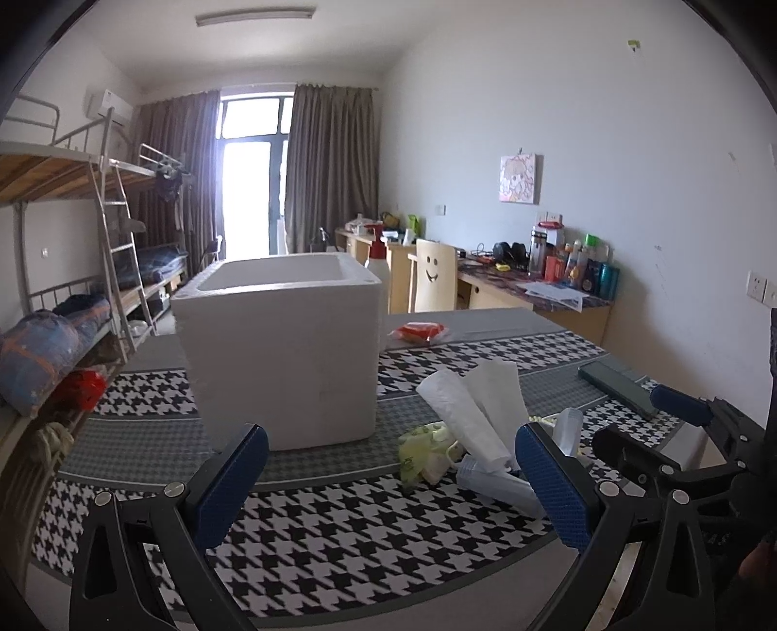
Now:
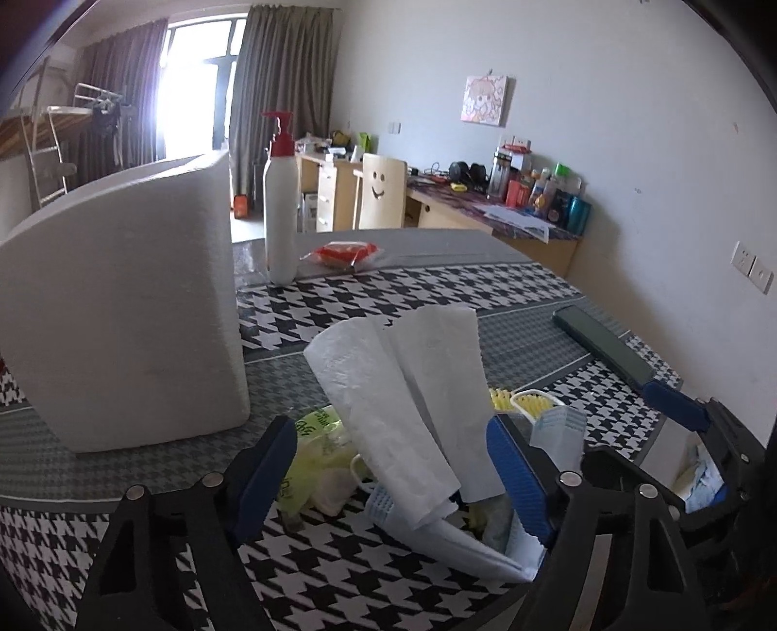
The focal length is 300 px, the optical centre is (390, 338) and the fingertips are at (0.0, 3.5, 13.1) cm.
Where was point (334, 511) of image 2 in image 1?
[435, 481]
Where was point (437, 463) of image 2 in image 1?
[498, 442]
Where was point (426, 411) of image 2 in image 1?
[489, 419]
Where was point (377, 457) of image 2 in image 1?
[467, 434]
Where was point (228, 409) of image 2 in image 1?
[364, 424]
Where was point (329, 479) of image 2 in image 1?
[434, 459]
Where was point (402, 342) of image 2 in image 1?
[473, 383]
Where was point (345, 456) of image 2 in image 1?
[443, 447]
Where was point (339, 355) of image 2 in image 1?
[440, 388]
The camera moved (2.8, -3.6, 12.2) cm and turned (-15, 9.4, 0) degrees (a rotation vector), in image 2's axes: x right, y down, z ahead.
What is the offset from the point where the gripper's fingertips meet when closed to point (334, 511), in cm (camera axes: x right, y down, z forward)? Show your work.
In image 1: (435, 481)
Lens distortion: large, but it mostly cancels out here
Without the rotation = (435, 481) rotated by (15, -9.4, 0) degrees = (384, 392)
Parallax in y = 392 - 511 = -119 px
Pixels from centre = 392 - 338 = 54 px
Depth = (focal length * move down - pixels from centre * move ahead) / parallax = (300 * (-3.6) - 54 * 12.2) / (-119) = (-1080 - 658.8) / (-119) = -1738.8 / (-119) = 14.6 cm
Right of the camera: about -3.2 cm
Down from the camera: about 9.8 cm
From the fingertips = (right, down, depth) - fingertips = (-3.2, 9.8, 14.6) - (0.0, 3.5, 13.1) = (-3.2, 6.3, 1.5) cm
Would the fingertips close on that exact spot? no
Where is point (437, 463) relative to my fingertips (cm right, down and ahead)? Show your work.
In image 1: (498, 442)
Lens distortion: small
Without the rotation = (498, 442) rotated by (15, -9.4, 0) degrees = (441, 357)
Parallax in y = 357 - 463 = -106 px
Pixels from centre = 357 - 338 = 19 px
Depth = (focal length * move down - pixels from centre * move ahead) / parallax = (300 * (-3.6) - 19 * 12.2) / (-106) = (-1080 - 231.8) / (-106) = -1311.8 / (-106) = 12.4 cm
Right of the camera: about 2.1 cm
Down from the camera: about 5.6 cm
From the fingertips = (right, down, depth) - fingertips = (2.1, 5.6, 12.4) - (0.0, 3.5, 13.1) = (2.1, 2.1, -0.7) cm
Would the fingertips close on that exact spot? no
